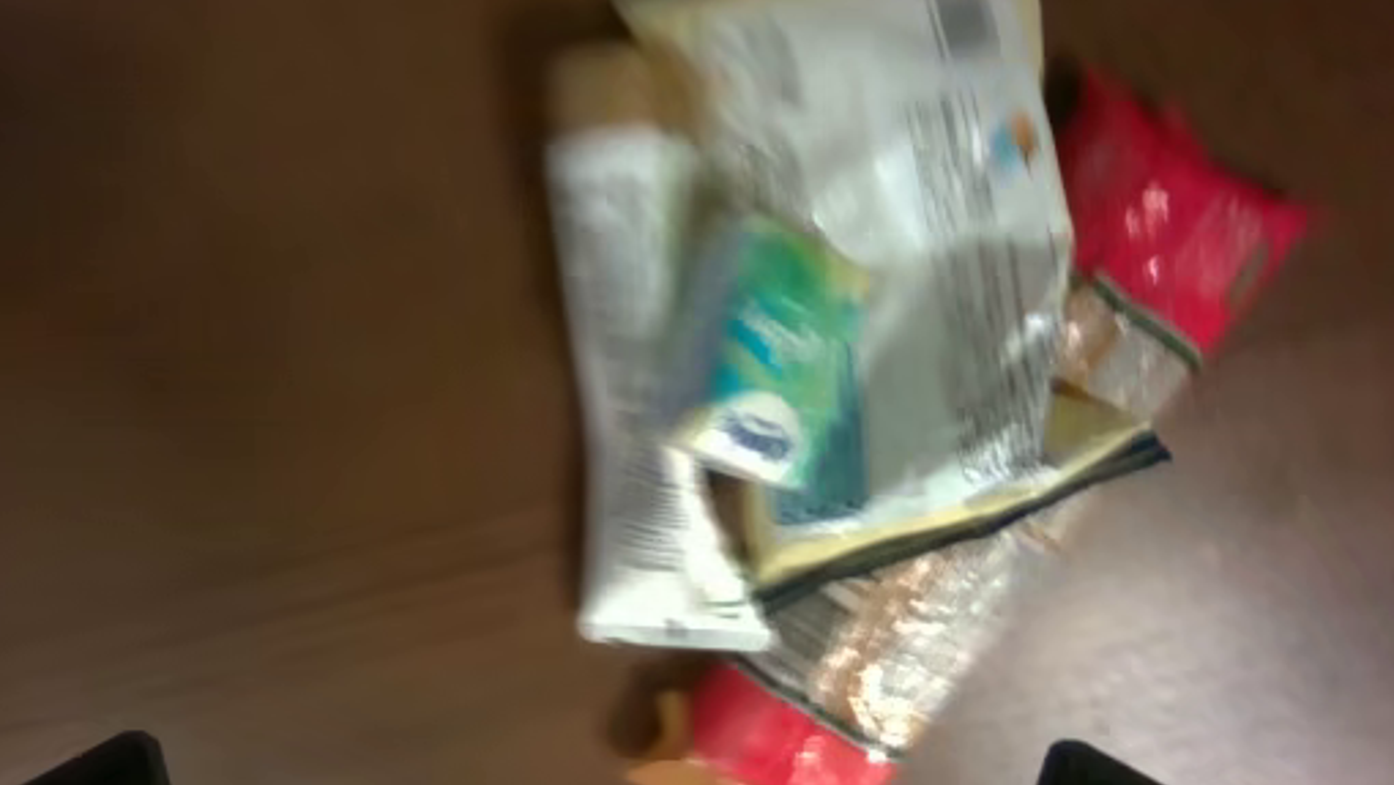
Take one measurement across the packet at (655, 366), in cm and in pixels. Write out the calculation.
True size ~ 21.4 cm
Opposite edges: (633, 51), (676, 646)
Size in pixels = sqrt((676 - 633)**2 + (646 - 51)**2) = 597 px
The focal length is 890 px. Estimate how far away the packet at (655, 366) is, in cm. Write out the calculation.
Distance from the camera = focal length * true size / size in pixels = 890 * 21.4 / 597 = 31.9 cm
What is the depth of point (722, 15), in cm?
30.0
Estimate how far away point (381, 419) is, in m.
0.364
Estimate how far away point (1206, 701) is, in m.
0.361
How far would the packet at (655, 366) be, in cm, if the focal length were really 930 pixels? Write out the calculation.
Distance from the camera = focal length * true size / size in pixels = 930 * 21.4 / 597 = 33.3 cm
